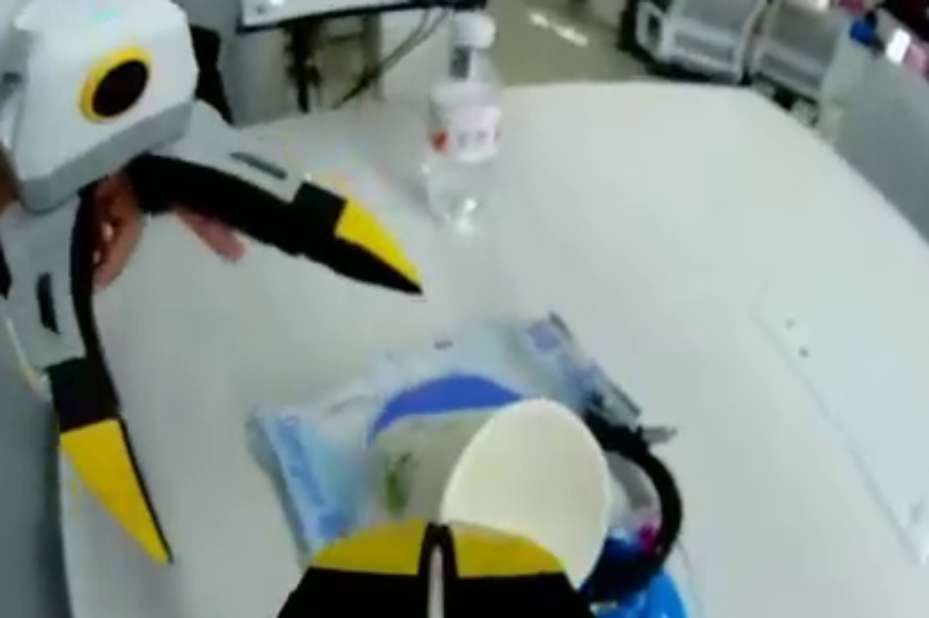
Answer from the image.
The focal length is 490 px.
the depth move for the bottle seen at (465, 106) to reach the paper cup, relative to the camera, is closer
The answer for where the paper cup is vertically in the image relative to the bottle is down.
